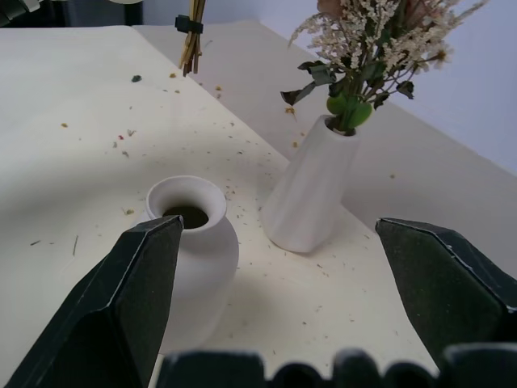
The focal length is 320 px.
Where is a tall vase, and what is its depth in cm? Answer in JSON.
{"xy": [299, 212], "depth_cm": 31.2}
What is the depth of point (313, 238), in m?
0.327
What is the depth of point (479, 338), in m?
0.062
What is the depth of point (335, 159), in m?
0.274
